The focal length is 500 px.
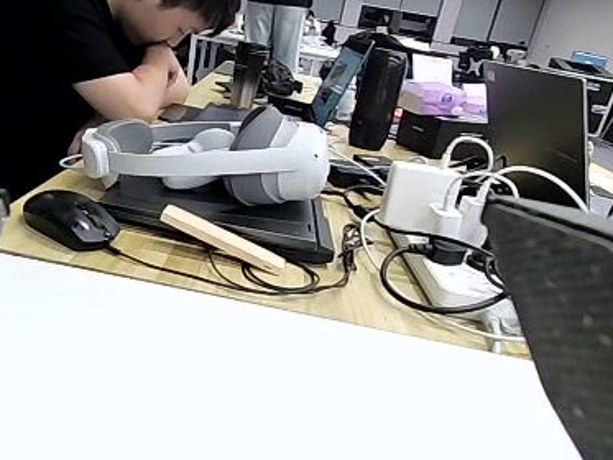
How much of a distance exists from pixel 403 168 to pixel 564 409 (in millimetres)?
541

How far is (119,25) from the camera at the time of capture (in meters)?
0.88

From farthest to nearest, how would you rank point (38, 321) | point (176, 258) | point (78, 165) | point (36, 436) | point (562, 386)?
point (78, 165) → point (176, 258) → point (38, 321) → point (36, 436) → point (562, 386)

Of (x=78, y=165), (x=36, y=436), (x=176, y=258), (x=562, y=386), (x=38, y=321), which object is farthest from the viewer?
(x=78, y=165)

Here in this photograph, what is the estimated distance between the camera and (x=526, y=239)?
0.274ft

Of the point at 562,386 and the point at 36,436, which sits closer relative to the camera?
the point at 562,386

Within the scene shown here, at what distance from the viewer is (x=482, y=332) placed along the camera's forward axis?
1.655ft

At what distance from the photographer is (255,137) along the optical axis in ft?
1.96

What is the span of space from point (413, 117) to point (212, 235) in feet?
2.63

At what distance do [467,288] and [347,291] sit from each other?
0.401ft

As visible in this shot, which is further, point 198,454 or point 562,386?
point 198,454

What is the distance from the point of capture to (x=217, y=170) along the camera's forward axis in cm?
56.6

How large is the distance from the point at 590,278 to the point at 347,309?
447 mm

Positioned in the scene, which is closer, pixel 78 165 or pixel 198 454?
pixel 198 454

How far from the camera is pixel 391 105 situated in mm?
1130

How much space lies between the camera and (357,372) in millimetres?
417

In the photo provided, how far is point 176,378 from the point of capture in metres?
0.36

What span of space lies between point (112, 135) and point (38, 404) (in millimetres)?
410

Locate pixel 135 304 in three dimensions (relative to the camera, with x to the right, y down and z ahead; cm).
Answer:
(-15.1, 6.6, 42.9)

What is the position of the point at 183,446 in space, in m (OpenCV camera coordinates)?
(-0.076, 0.131, 0.307)

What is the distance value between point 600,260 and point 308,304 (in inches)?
17.27

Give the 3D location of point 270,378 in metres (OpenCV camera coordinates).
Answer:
(-0.028, 0.111, 0.384)

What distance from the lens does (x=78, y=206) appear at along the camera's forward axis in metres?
0.50
